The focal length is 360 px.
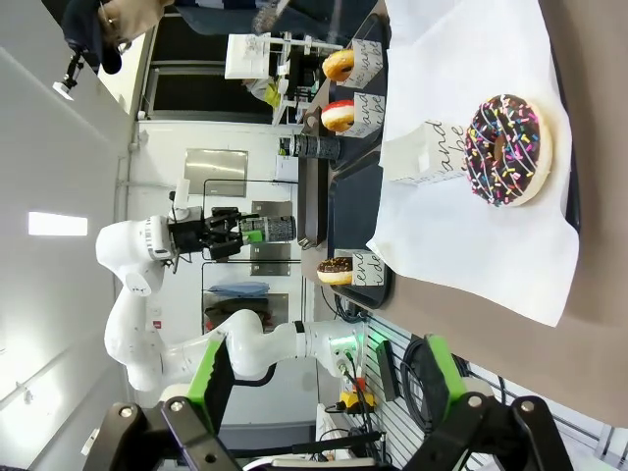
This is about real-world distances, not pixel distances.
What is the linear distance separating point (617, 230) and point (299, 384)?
367.8 centimetres

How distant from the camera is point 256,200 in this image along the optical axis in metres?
3.652

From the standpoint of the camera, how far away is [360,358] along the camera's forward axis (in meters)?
0.843

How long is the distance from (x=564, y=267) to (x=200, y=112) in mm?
3904

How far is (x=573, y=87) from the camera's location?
0.653 ft

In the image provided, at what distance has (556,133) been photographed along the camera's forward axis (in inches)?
7.92

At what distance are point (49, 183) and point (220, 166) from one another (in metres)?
1.784

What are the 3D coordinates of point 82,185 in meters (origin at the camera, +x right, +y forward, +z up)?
(-1.939, 2.627, 0.522)

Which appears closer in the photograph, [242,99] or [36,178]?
[36,178]

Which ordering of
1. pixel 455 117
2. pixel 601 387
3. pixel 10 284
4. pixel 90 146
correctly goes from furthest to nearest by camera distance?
1. pixel 90 146
2. pixel 10 284
3. pixel 455 117
4. pixel 601 387

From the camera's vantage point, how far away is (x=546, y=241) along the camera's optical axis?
22.5 cm

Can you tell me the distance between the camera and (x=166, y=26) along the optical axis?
340.9 cm

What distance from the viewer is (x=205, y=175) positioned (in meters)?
3.563

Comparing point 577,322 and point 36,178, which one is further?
point 36,178

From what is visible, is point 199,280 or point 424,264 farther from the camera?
point 199,280

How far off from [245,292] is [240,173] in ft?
4.040

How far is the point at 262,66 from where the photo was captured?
2.137 meters

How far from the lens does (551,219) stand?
0.713 ft

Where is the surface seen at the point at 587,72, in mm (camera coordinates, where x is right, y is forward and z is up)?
(205, 182, 129)

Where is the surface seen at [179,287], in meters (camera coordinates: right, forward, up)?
(-1.348, 3.545, -0.429)

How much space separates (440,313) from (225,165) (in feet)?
11.368

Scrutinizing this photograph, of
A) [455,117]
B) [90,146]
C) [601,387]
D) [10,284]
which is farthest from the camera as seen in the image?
[90,146]

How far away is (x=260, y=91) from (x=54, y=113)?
161.3 cm
